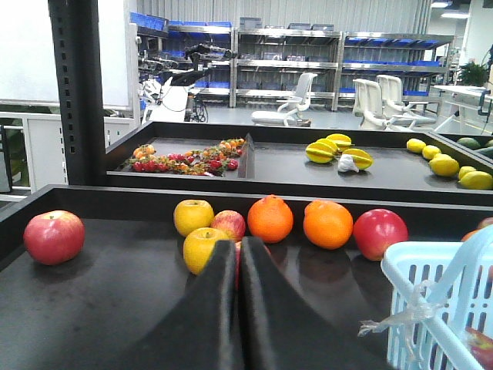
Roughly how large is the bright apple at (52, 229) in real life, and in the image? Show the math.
True size ≈ 8.8 cm
Edge pixels: (47, 212), (62, 262)
Apparent size = √((62 − 47)² + (262 − 212)²) = 52 px
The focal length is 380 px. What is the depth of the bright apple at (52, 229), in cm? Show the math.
Distance from the camera = focal length × true size ÷ apparent size = 380 × 8.8 ÷ 52 = 64.3 cm
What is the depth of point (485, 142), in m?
1.510
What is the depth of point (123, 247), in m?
0.711
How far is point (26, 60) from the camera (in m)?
1.443
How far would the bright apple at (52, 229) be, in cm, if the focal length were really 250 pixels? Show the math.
Distance from the camera = focal length × true size ÷ apparent size = 250 × 8.8 ÷ 52 = 42.3 cm
